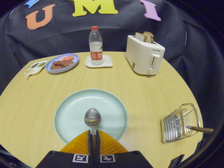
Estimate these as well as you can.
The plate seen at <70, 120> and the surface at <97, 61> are 33 centimetres apart.
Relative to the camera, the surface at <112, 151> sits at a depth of 7 centimetres.
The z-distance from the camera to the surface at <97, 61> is 43 centimetres.
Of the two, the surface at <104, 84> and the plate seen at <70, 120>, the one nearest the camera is the plate seen at <70, 120>.
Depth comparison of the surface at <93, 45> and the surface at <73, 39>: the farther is the surface at <73, 39>.
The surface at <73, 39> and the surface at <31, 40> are 43 centimetres apart.
